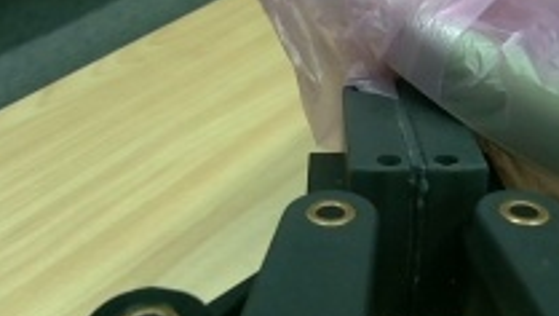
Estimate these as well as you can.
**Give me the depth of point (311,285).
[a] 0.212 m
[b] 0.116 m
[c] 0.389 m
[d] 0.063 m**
[d] 0.063 m

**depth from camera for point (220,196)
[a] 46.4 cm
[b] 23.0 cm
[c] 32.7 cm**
[c] 32.7 cm

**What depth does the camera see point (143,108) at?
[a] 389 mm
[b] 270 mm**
[a] 389 mm

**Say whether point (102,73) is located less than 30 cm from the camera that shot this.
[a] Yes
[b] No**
[b] No

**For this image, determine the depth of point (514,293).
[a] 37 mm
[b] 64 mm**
[b] 64 mm

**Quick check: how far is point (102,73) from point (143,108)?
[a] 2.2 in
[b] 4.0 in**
[a] 2.2 in

